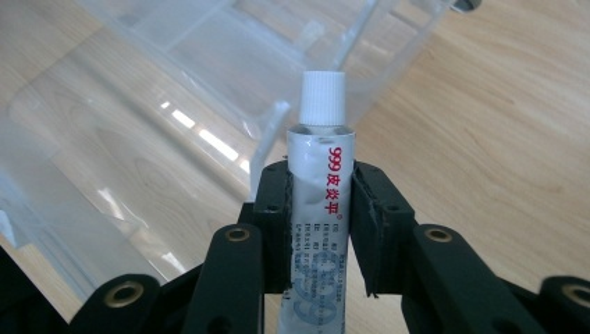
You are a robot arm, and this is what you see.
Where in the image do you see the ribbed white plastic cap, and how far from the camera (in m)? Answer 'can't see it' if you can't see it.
x=323, y=93, 0.09 m
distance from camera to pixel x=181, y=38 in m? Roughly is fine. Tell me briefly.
From where the picture was taken, pixel x=181, y=38 is about 0.35 m away.
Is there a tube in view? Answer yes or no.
Yes
